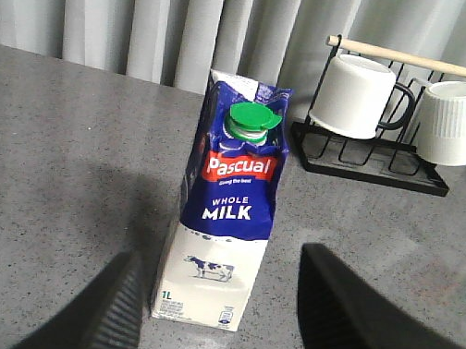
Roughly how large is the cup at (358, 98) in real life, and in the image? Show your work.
Real size ≈ 12.8 cm
Edges: (321, 83), (409, 118)
Size in the image = √((409 - 321)² + (118 - 83)²) = 95 px
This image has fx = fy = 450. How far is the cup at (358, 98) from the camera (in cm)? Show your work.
Distance = focal length × real size / size in the image = 450 × 12.8 / 95 = 60.6 cm
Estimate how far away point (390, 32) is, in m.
0.738
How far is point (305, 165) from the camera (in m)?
0.659
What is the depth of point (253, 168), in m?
0.310
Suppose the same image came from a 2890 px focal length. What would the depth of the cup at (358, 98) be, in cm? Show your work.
Distance = focal length × real size / size in the image = 2890 × 12.8 / 95 = 389.4 cm
